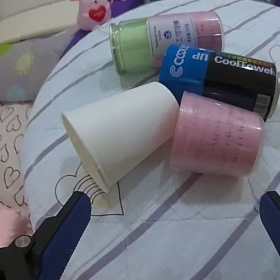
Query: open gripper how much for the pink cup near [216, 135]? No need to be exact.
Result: Approximately 6 cm.
